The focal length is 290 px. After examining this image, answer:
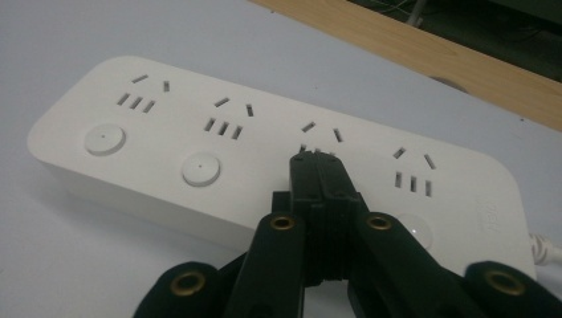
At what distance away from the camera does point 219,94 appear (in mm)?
137

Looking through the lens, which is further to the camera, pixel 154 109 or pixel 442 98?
pixel 442 98

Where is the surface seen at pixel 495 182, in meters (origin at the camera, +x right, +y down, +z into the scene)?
(0.093, 0.010, 0.124)

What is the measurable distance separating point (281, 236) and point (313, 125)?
0.078 m

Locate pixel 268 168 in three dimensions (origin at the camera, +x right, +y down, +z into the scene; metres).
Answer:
(-0.005, 0.004, 0.117)

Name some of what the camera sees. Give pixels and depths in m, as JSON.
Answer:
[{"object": "white power strip", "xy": [199, 133], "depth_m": 0.123}]

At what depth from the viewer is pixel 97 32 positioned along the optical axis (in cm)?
20.3

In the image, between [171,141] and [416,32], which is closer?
[171,141]

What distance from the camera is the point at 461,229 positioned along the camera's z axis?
110 mm

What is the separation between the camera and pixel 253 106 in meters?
0.135

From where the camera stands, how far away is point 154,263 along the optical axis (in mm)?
123

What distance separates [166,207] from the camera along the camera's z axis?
11.0 centimetres

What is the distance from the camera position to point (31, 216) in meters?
0.128

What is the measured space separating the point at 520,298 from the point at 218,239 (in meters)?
0.099

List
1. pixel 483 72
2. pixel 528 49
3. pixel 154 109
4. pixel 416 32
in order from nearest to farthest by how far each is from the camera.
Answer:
pixel 154 109
pixel 483 72
pixel 416 32
pixel 528 49

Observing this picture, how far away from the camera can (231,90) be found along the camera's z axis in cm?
13.9

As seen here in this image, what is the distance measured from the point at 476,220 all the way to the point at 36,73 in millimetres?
248

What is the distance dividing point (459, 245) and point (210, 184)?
96mm
